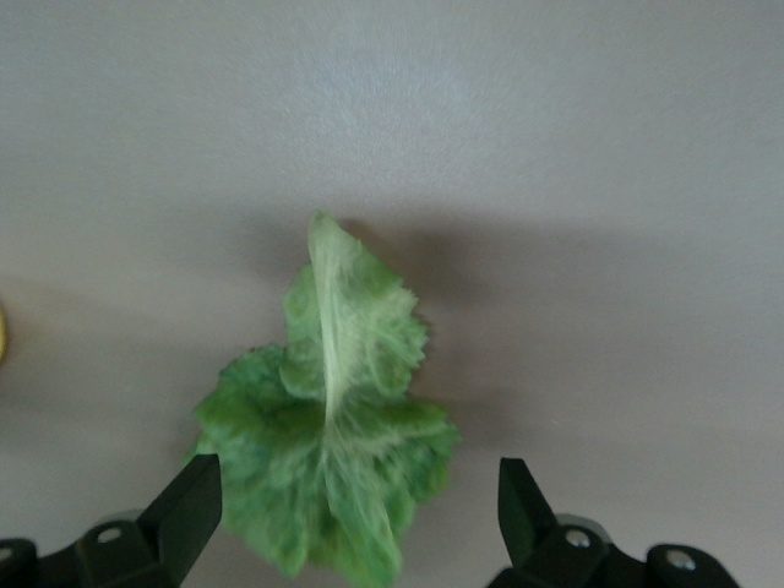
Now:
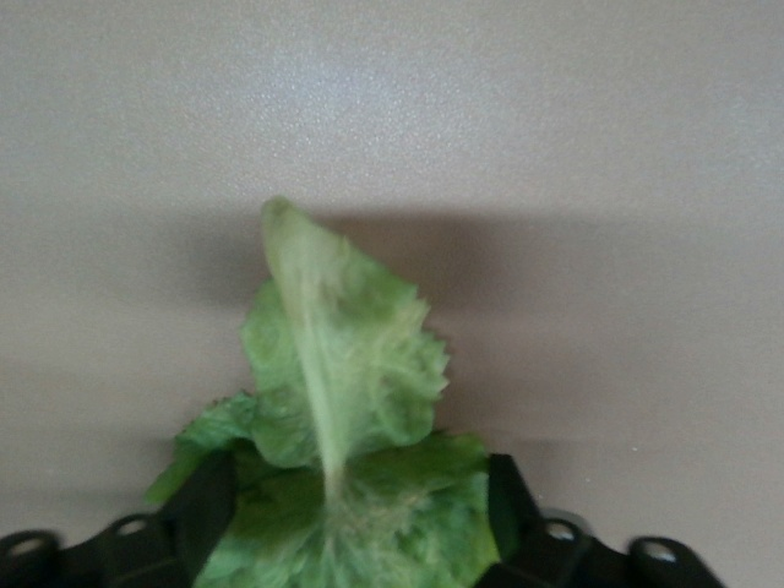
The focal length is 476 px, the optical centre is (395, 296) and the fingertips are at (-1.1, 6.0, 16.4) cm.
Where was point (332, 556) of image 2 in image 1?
[325, 465]
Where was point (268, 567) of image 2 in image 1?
[279, 468]
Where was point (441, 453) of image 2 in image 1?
[415, 412]
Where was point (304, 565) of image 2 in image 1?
[303, 471]
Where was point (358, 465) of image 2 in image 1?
[351, 402]
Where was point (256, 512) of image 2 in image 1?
[273, 432]
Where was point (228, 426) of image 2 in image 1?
[260, 367]
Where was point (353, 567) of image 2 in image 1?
[339, 475]
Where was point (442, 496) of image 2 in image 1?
[411, 439]
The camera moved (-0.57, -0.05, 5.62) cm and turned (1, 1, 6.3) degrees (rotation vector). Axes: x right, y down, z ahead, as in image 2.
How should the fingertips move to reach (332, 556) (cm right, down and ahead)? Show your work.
In image 1: (325, 465)
Lens distortion: small
With the camera's turn undone = (325, 465) rotated by (-1, -1, -6.3) degrees = (336, 482)
Shift in y = 482 − 556 = -74 px
Pixels from centre = 482 − 296 = 186 px
Depth = (focal length × move down − pixels from centre × move ahead) / shift = (476 × (-0.05) − 186 × 5.62) / (-74) = (-23.8 − 1045.32) / (-74) = -1069.12 / (-74) = 14.4 cm
Right of the camera = (x − centre x) × depth / focal length = (332 − 395) × 14.4 / 476 = -1.9 cm
Down from the camera = (y − centre y) × depth / focal length = (556 − 296) × 14.4 / 476 = 7.9 cm
From the fingertips = (right, down, depth) − fingertips = (-1.9, 7.9, 14.4) − (-1.1, 6.0, 16.4) = (-0.8, 1.9, -2.0) cm
Between the fingers? no
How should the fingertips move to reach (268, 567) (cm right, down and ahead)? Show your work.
In image 1: (279, 468)
Lens distortion: small
With the camera's turn undone = (279, 468) rotated by (-1, -1, -6.3) degrees = (290, 490)
Shift in y = 490 − 567 = -77 px
Pixels from centre = 490 − 296 = 194 px
Depth = (focal length × move down − pixels from centre × move ahead) / shift = (476 × (-0.05) − 194 × 5.62) / (-77) = (-23.8 − 1090.28) / (-77) = -1114.08 / (-77) = 14.5 cm
Right of the camera = (x − centre x) × depth / focal length = (268 − 395) × 14.5 / 476 = -3.9 cm
Down from the camera = (y − centre y) × depth / focal length = (567 − 296) × 14.5 / 476 = 8.3 cm
From the fingertips = (right, down, depth) − fingertips = (-3.9, 8.3, 14.5) − (-1.1, 6.0, 16.4) = (-2.8, 2.3, -1.9) cm
Between the fingers? no
